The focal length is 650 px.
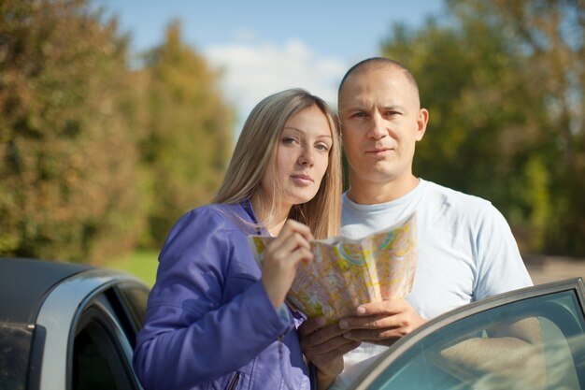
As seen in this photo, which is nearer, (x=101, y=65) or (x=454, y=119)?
(x=101, y=65)

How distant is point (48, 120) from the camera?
888 cm

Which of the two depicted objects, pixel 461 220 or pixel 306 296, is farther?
pixel 461 220

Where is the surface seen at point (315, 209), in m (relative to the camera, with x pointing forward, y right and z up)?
(2.23, 0.08, -0.05)

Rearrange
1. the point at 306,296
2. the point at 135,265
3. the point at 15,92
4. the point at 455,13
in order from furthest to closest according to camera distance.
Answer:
1. the point at 455,13
2. the point at 135,265
3. the point at 15,92
4. the point at 306,296

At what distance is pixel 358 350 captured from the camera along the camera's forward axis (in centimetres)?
224

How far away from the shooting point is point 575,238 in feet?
67.2

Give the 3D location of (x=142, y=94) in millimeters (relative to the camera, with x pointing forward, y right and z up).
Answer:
(20734, -4752, 3168)

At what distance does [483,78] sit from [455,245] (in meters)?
27.4

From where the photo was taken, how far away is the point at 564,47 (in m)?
21.1

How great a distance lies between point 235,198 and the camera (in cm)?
198

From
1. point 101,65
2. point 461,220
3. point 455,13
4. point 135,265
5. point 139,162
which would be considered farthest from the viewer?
point 455,13

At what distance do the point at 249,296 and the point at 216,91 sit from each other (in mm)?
34721

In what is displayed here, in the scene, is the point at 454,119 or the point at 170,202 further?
the point at 454,119

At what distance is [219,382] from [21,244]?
27.4 ft

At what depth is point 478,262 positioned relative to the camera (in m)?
2.33

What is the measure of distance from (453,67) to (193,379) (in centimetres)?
3000

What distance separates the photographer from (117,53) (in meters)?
11.2

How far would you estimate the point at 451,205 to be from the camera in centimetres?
248

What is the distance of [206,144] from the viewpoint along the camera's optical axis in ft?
98.2

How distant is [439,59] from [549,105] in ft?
28.0

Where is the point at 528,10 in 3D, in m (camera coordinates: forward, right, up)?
(21.92, 7.90, 6.17)

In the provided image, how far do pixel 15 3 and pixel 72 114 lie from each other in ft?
7.61
